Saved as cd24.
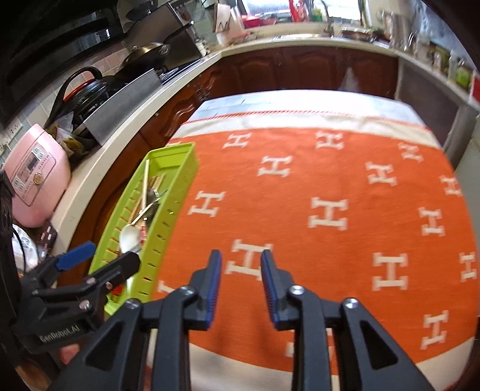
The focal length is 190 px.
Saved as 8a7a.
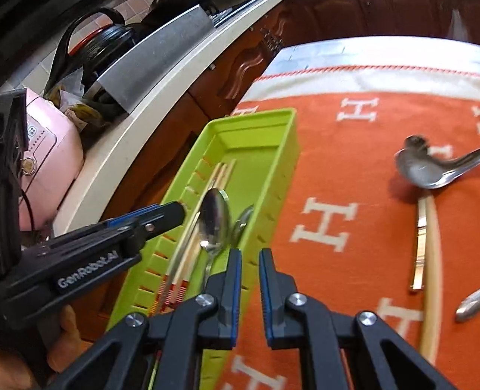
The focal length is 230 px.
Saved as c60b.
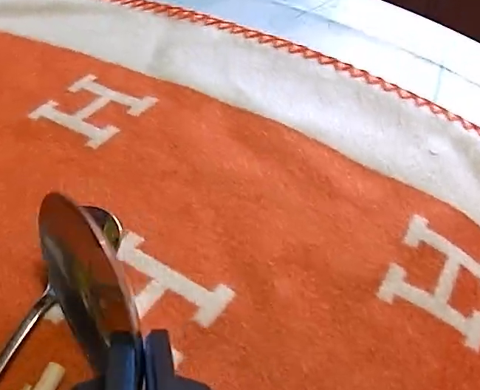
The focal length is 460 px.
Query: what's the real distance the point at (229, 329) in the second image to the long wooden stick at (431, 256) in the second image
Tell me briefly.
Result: Looks like 148 mm.
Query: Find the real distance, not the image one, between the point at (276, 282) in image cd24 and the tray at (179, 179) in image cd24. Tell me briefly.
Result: ~231 mm
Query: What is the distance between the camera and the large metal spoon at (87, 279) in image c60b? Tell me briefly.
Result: I'd estimate 121 mm.
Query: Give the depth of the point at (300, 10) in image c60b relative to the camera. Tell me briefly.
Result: The depth is 310 mm.
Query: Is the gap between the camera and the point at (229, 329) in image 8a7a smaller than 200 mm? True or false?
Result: True.
